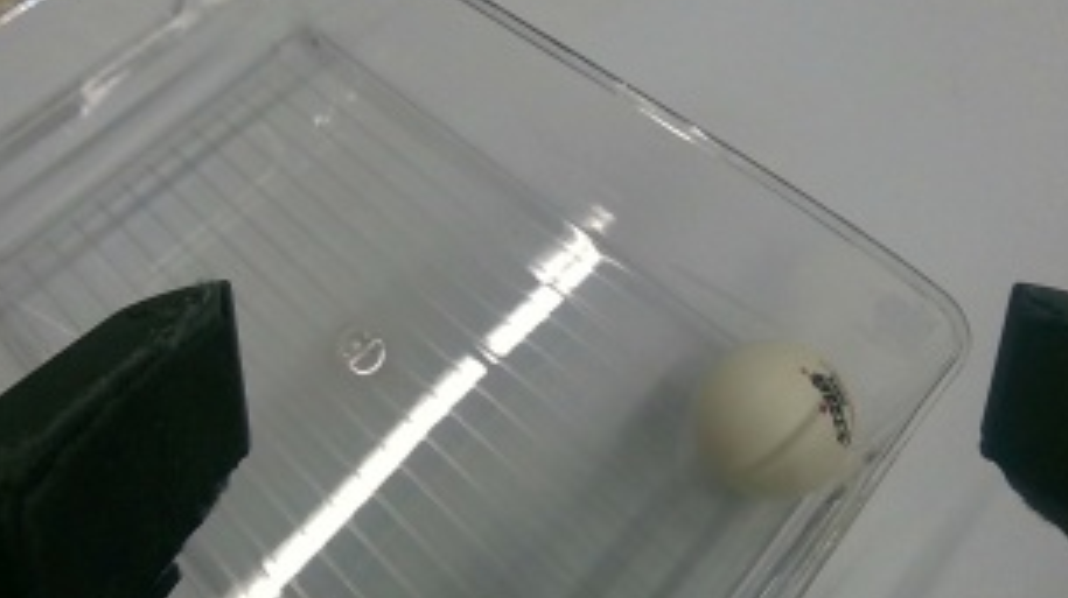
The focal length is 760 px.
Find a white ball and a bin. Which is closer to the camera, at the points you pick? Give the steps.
White ball: pixel (779, 417), depth ~ 17.7 cm
Bin: pixel (541, 64), depth ~ 29.2 cm
Comparison: 17.7 < 29.2
Closer: white ball
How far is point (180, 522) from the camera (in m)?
0.073
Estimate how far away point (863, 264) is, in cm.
24.3
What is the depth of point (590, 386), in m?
0.228
